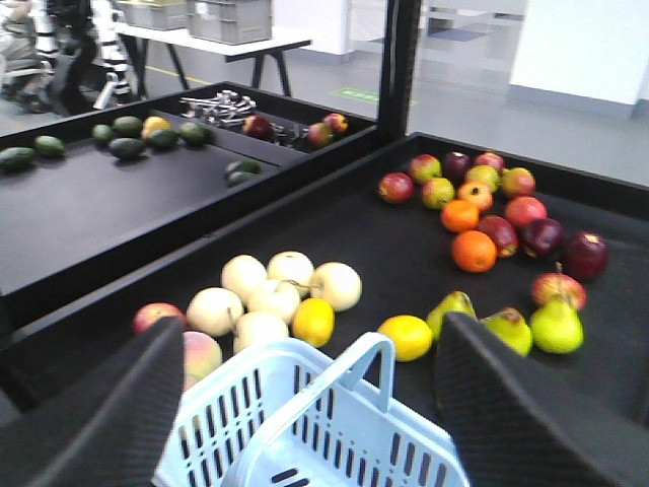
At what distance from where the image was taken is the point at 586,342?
781 mm

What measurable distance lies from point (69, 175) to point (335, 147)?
27.40 inches

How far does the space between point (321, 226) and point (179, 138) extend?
2.236 ft

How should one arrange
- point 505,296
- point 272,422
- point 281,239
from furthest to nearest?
point 281,239 → point 505,296 → point 272,422

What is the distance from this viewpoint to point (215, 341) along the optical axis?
722 mm

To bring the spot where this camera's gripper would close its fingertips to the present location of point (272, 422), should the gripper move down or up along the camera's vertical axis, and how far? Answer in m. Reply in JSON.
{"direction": "down", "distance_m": 0.109}

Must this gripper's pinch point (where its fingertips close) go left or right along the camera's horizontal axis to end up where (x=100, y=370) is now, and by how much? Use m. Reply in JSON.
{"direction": "left", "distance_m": 0.038}

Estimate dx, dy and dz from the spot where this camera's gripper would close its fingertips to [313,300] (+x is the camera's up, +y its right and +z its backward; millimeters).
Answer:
(-93, 5, -670)

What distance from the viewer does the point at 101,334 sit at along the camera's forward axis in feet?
2.58

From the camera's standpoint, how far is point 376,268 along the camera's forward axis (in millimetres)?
963

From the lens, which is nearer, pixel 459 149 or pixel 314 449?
pixel 314 449

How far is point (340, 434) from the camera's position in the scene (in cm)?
55.3

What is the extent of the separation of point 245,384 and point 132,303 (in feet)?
1.08

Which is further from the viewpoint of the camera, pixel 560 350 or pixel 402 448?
pixel 560 350

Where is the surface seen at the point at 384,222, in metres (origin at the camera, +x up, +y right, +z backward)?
(0.000, 0.166, -1.114)

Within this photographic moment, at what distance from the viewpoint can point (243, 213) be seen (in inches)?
43.89

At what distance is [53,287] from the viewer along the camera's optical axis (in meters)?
0.81

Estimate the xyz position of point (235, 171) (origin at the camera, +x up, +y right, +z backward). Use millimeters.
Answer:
(126, -185, -1244)

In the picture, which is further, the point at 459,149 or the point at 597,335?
the point at 459,149

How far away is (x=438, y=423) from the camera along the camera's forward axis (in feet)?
2.14

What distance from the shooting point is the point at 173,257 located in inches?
34.19

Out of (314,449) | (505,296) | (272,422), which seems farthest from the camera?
(505,296)

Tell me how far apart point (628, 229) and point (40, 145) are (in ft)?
4.82

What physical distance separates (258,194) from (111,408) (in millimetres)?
1062

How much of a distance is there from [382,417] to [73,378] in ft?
1.54

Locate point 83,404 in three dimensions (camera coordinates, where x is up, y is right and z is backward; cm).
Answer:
(-2.8, -3.5, -7.9)

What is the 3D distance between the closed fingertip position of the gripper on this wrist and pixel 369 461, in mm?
468
